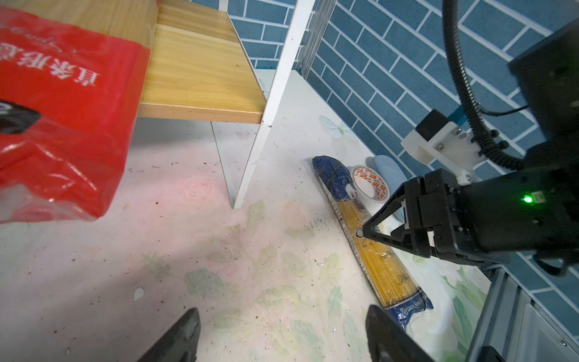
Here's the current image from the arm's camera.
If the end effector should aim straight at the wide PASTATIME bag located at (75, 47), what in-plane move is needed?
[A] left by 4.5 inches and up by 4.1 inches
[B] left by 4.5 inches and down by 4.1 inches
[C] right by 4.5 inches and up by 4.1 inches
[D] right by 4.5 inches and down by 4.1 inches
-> [A]
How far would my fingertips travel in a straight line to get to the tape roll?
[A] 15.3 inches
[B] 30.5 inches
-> [A]
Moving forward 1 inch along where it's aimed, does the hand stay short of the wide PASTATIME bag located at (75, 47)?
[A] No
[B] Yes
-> [B]
